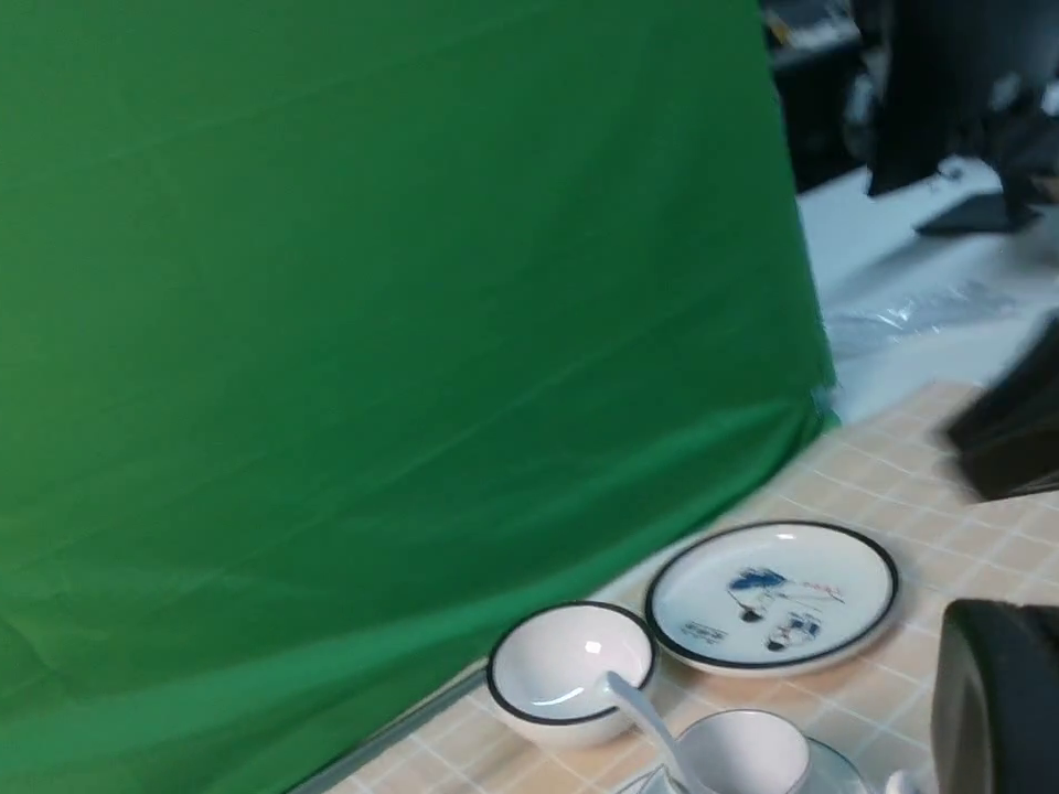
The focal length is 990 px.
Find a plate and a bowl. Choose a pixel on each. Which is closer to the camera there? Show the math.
Plate: pixel (772, 597), depth ~ 75.2 cm
Bowl: pixel (580, 637), depth ~ 68.2 cm
Comparison: 68.2 < 75.2
Closer to the camera: bowl
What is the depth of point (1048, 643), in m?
0.102
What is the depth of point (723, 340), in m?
0.884
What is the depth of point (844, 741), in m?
0.607
